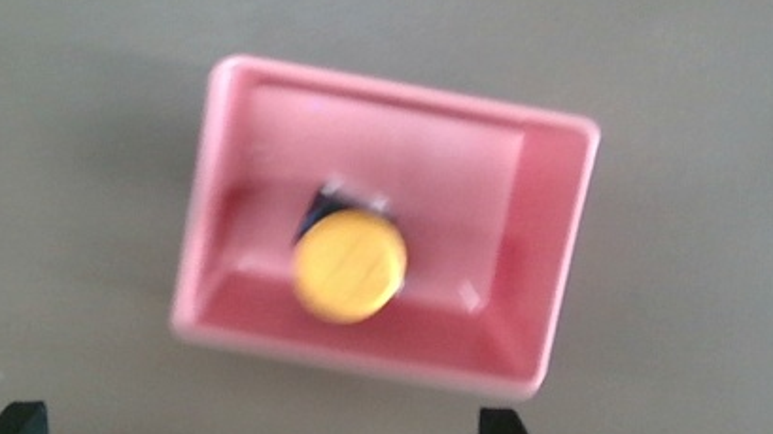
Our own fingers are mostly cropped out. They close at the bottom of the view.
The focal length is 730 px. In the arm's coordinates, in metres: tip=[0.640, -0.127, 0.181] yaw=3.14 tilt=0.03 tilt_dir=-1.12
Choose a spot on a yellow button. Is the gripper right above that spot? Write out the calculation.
Yellow button: pixel (348, 261)
Where the gripper would land: (297, 251)
Error right in the image ≈ 0.021 m
Error up in the image ≈ 0.015 m
Image right, in the arm's axes = (cos(yaw), sin(yaw)) = (cos(3.14), sin(3.14)) = (-1.000, 0.002)
Image up, in the arm's axes = (-sin(yaw), cos(yaw)) = (-0.002, -1.000)
Move = error right × image right + error up × image up = 0.021 × (-1.000, 0.002) + 0.015 × (-0.002, -1.000) = (-0.021, -0.015) m
Goal = tip + move = (0.640, -0.127) + (-0.021, -0.015) = (0.619, -0.142) m
Distance to move = √((-0.021)² + (-0.015)²) = 0.026 m
Lined up (within 0.02 m)? 0.026 ≥ 0.02, so no
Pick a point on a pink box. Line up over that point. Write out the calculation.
Pink box: pixel (479, 180)
Where the gripper would land: (297, 251)
Error right in the image ≈ 0.085 m
Error up in the image ≈ 0.033 m
Image right, in the arm's axes = (cos(yaw), sin(yaw)) = (cos(3.14), sin(3.14)) = (-1.000, 0.002)
Image up, in the arm's axes = (-sin(yaw), cos(yaw)) = (-0.002, -1.000)
Move = error right × image right + error up × image up = 0.085 × (-1.000, 0.002) + 0.033 × (-0.002, -1.000) = (-0.085, -0.033) m
Goal = tip + move = (0.640, -0.127) + (-0.085, -0.033) = (0.555, -0.160) m
Distance to move = √((-0.085)² + (-0.033)²) = 0.091 m
Lined up already (within 0.02 m)? 0.091 ≥ 0.02, so no
